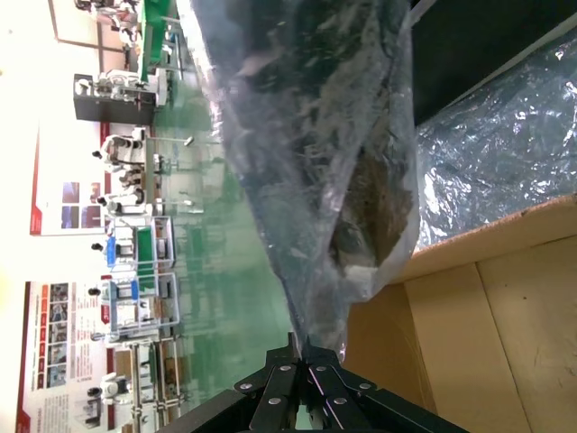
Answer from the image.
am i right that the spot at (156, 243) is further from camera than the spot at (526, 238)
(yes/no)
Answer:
yes
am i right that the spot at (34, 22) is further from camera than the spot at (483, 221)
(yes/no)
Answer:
yes
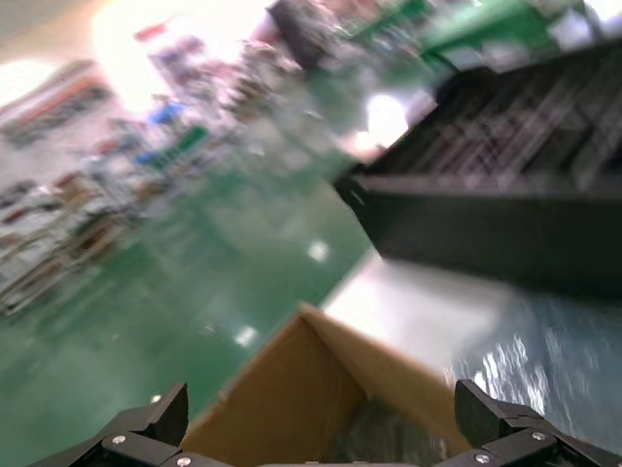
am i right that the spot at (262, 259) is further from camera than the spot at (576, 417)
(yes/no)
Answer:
yes
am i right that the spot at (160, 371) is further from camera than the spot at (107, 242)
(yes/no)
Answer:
no
